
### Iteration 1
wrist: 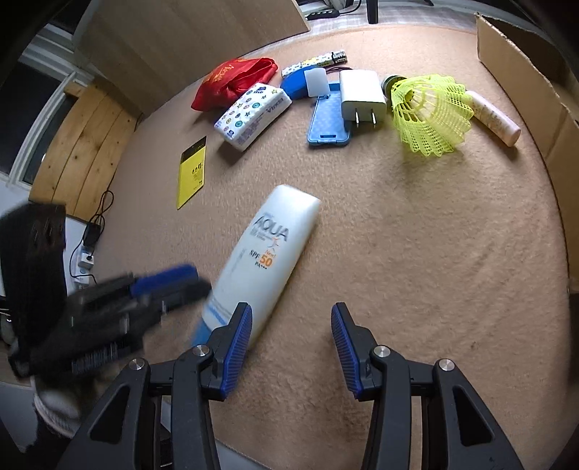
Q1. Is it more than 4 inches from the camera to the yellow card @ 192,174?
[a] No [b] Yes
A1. [b]

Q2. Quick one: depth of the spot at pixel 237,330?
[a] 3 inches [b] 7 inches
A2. [a]

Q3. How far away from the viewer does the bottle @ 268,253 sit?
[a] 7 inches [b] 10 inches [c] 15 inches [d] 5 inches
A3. [d]

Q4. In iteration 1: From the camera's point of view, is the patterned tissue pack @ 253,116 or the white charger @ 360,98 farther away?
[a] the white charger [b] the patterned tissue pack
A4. [b]


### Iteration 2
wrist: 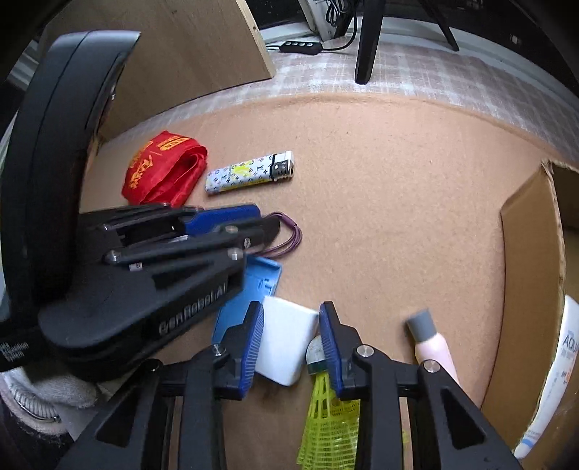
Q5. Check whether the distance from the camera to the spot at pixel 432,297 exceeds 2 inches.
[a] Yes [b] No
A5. [a]

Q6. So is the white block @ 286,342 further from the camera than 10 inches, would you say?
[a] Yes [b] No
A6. [b]

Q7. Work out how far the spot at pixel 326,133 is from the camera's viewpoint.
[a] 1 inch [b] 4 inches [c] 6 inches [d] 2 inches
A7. [c]

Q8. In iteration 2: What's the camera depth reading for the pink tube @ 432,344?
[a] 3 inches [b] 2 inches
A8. [a]

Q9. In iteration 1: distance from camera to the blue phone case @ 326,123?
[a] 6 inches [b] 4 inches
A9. [a]


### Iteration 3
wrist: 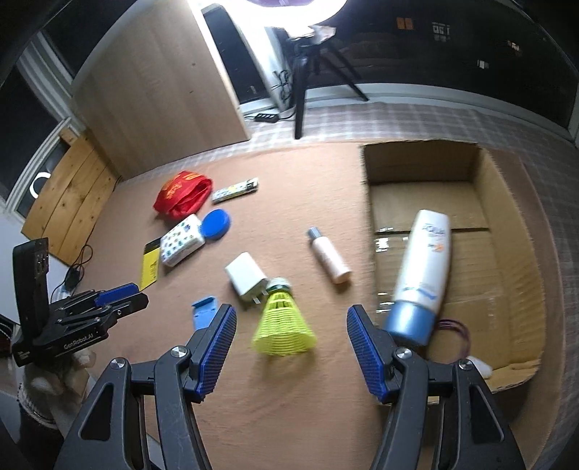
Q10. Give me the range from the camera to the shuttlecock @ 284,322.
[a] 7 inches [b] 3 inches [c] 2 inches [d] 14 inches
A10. [a]


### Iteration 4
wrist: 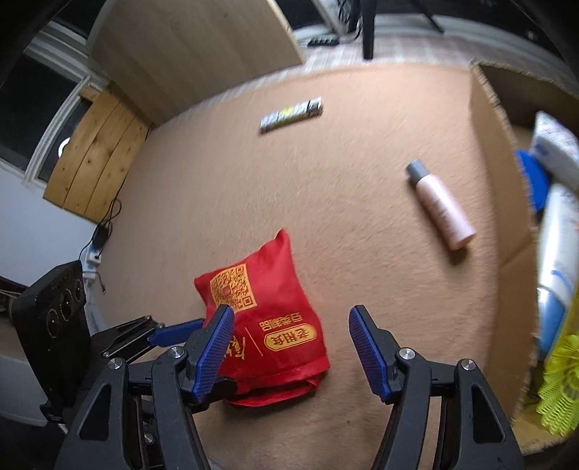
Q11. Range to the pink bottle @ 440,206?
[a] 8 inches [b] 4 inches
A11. [b]

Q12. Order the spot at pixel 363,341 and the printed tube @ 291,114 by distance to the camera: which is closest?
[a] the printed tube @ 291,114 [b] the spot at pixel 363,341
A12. [b]

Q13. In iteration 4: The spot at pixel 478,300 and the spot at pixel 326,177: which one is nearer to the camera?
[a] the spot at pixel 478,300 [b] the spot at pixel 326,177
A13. [a]

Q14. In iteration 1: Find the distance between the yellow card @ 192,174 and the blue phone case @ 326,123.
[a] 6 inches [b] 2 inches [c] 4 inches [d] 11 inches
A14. [a]


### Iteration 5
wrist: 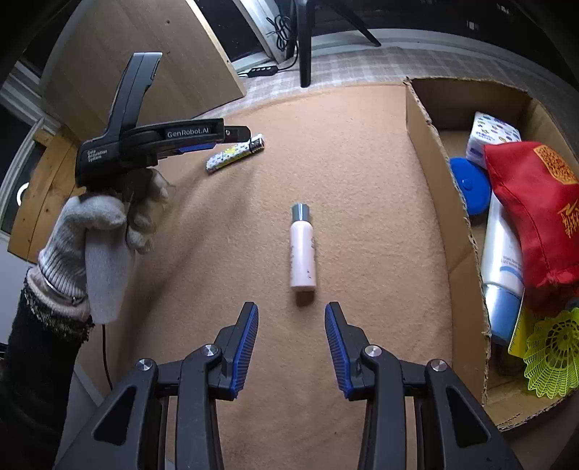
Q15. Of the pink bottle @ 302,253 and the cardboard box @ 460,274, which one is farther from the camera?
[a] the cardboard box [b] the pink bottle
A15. [b]

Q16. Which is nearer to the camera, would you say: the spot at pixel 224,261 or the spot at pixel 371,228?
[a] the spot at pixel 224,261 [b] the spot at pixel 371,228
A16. [b]

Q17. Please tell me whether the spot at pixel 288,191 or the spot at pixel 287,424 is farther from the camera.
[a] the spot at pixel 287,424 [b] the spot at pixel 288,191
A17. [b]

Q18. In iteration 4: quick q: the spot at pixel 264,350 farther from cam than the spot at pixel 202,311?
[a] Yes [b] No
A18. [b]

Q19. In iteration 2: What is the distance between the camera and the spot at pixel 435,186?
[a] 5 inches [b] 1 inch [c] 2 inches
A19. [a]

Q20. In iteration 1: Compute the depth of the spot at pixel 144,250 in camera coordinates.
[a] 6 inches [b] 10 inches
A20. [b]

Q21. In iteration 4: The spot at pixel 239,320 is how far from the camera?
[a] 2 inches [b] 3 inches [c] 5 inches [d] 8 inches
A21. [c]

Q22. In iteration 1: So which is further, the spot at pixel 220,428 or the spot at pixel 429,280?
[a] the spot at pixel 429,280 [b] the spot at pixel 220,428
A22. [b]

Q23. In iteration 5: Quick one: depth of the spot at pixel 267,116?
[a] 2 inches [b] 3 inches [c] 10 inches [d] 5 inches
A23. [c]

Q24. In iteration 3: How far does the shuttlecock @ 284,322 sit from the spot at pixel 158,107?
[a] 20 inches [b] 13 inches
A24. [a]

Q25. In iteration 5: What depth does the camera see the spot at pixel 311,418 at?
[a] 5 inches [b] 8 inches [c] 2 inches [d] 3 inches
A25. [a]

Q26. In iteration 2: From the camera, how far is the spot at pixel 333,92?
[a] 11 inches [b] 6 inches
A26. [b]

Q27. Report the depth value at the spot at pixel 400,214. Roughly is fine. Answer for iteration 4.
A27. 6 inches

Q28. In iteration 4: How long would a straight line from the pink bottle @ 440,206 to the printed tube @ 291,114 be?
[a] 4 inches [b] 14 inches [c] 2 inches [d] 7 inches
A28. [d]

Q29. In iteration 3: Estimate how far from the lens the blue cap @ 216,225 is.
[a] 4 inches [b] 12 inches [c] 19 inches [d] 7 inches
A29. [b]

